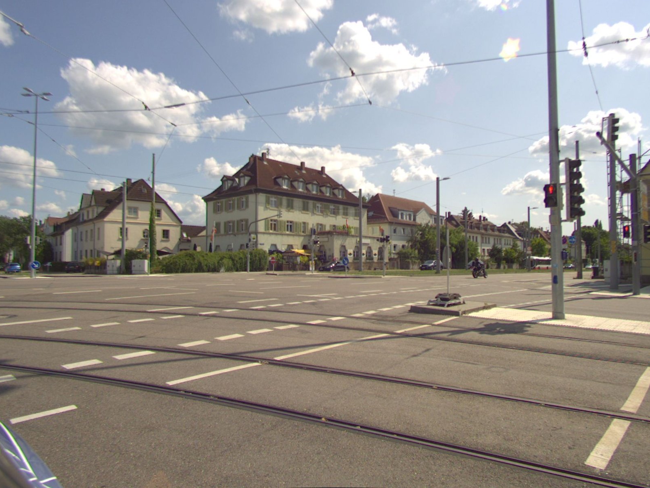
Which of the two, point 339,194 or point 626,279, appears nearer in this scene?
point 626,279

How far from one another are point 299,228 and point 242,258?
1282cm

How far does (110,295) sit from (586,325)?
566 inches

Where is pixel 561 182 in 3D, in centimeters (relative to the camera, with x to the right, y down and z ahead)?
(552, -140, 930)

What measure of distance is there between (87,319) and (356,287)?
42.1ft

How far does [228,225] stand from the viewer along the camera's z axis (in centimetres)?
5699

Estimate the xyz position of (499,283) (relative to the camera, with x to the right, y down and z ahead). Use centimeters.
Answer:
(1139, 247, 2609)

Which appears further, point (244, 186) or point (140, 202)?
point (140, 202)

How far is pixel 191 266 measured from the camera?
138 feet

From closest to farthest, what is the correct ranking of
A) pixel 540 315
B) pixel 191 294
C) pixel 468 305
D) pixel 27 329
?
pixel 27 329, pixel 540 315, pixel 468 305, pixel 191 294

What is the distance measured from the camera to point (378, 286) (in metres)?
20.8

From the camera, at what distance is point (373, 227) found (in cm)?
7417

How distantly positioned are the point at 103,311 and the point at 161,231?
54696mm

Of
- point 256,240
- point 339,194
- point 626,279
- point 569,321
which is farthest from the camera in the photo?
point 339,194

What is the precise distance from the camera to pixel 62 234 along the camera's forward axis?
7772 cm

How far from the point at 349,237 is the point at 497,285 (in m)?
34.1

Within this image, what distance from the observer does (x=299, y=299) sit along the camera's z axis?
13467mm

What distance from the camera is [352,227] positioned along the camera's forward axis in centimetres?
6505

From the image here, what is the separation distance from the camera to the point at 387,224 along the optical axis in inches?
2829

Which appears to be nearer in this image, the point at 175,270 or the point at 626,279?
the point at 626,279

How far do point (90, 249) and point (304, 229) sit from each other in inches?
1289

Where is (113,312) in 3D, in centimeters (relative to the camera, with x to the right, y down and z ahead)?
(-518, 163, 1010)

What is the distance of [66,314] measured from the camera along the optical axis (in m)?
9.70
